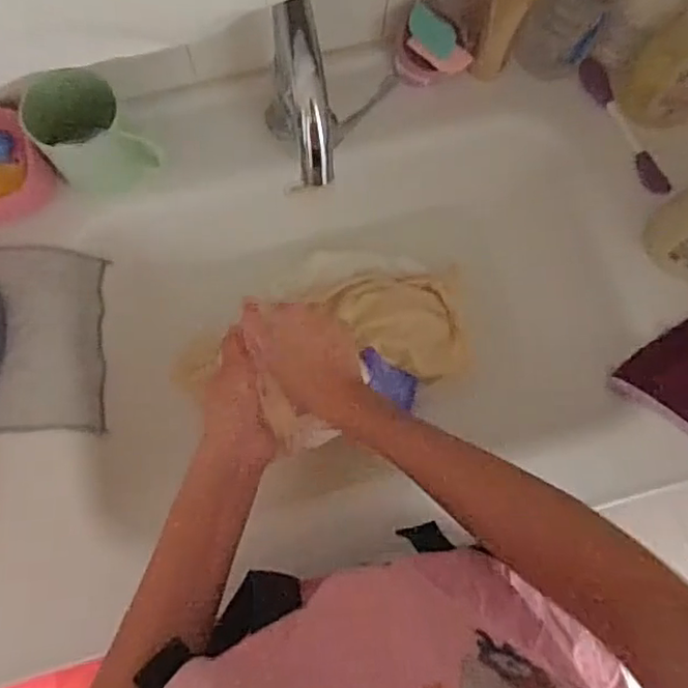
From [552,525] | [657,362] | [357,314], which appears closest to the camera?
[552,525]

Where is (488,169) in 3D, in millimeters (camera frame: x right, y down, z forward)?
(164, -206, 729)

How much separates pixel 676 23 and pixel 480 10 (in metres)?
0.17

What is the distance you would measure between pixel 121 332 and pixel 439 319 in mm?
333

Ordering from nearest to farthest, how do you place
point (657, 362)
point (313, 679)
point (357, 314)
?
point (313, 679)
point (657, 362)
point (357, 314)

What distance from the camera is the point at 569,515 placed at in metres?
0.41

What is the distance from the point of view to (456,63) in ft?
2.04

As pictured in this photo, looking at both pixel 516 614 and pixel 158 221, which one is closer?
pixel 516 614

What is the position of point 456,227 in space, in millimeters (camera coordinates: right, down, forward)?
(129, -141, 743)

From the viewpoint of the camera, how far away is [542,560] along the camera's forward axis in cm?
40.7

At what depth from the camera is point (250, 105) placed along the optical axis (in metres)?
0.64

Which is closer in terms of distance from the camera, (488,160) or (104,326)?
(104,326)

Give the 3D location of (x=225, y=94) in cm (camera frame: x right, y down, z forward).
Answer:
(-12.3, -25.9, 63.2)

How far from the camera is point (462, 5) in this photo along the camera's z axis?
23.08 inches

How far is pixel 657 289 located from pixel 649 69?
21.2cm

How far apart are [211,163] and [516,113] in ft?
1.12

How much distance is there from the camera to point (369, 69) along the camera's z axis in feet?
2.16

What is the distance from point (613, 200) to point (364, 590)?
467 millimetres

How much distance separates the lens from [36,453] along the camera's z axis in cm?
58.7

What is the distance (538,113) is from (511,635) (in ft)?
1.74

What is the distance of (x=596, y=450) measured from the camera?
2.096ft

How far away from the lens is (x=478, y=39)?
1.978 ft
